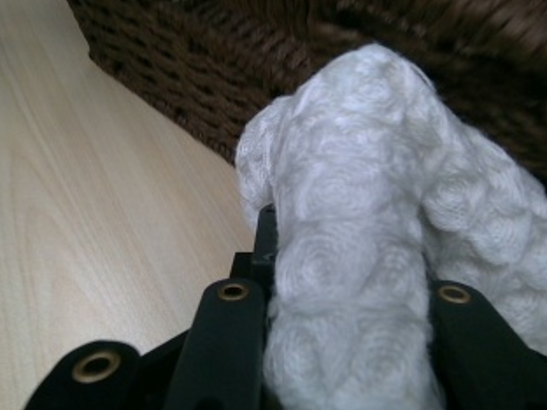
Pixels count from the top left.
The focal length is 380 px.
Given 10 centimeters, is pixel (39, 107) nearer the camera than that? no
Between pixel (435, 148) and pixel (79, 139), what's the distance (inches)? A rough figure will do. About 8 inches, straight-line.
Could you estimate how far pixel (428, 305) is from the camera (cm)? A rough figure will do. I'd say 7 centimeters.
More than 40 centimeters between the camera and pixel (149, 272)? no
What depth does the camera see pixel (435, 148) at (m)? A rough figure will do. Depth: 0.08 meters.
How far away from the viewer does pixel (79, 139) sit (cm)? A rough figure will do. About 21 centimeters from the camera.
